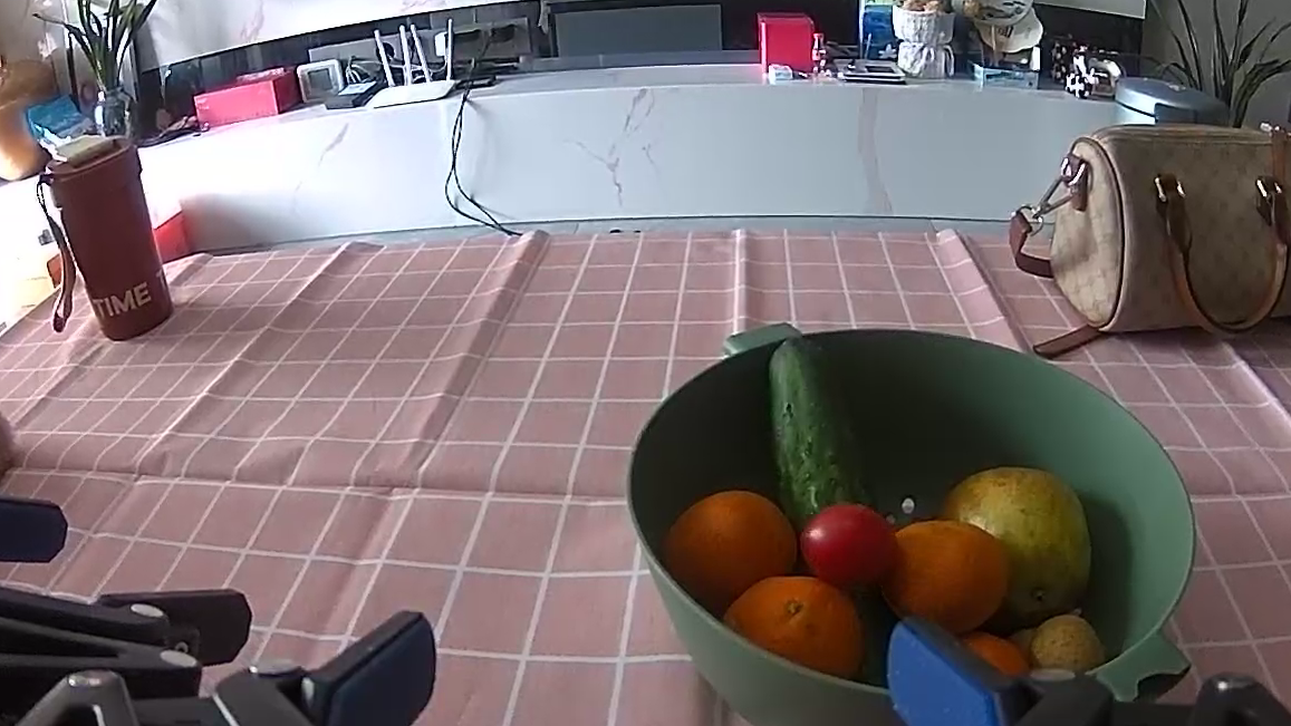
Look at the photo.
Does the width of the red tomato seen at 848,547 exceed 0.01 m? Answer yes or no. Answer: yes
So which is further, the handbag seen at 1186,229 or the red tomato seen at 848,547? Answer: the handbag
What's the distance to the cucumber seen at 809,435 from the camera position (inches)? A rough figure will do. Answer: 12 in
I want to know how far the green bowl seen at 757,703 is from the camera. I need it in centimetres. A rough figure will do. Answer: 23 cm
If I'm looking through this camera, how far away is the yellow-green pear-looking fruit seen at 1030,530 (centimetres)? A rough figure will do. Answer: 27 cm
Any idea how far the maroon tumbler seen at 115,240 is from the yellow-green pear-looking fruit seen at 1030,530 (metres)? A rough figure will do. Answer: 0.64 m
